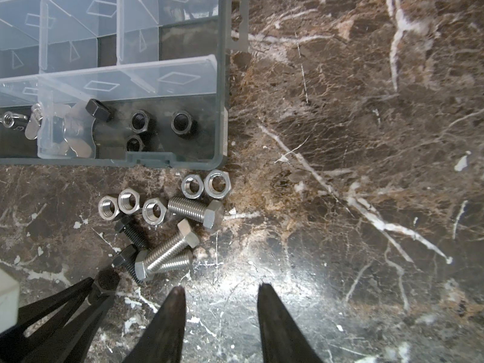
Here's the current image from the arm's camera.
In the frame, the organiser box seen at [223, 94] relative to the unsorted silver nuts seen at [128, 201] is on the right.
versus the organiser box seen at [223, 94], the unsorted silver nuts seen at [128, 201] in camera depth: farther
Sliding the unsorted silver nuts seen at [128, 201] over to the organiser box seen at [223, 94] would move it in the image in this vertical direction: up.
